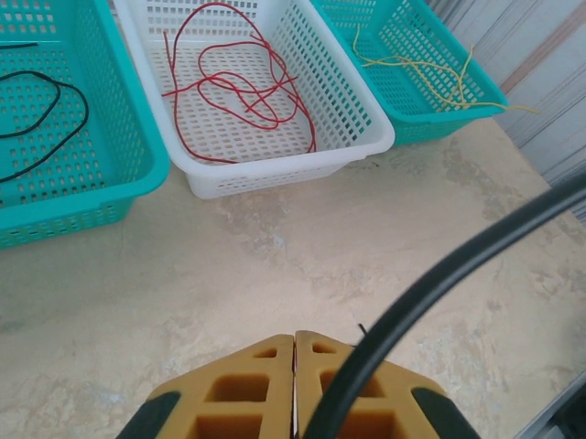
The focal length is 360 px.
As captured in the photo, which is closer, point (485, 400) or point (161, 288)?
point (161, 288)

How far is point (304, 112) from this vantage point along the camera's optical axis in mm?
507

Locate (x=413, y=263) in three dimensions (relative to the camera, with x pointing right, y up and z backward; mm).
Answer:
(164, -62, -470)

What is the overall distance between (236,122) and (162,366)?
314mm

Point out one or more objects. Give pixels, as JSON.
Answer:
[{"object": "white plastic basket", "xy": [284, 174]}]

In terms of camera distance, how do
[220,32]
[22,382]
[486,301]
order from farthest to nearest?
[220,32]
[486,301]
[22,382]

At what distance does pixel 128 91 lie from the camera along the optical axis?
0.33 metres

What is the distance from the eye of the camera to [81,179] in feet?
1.24

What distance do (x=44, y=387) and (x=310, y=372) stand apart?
1.027ft

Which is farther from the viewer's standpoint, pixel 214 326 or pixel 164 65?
pixel 164 65

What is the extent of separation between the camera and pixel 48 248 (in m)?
0.34

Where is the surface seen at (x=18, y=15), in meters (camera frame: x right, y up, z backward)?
(-0.326, 0.244, -0.426)

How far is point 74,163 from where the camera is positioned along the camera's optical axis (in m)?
0.38

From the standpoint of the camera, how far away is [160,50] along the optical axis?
509mm

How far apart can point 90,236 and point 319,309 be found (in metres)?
0.25

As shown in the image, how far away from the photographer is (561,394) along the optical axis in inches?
17.35

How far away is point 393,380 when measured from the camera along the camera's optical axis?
0.217 feet

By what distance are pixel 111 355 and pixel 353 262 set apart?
27.8 centimetres
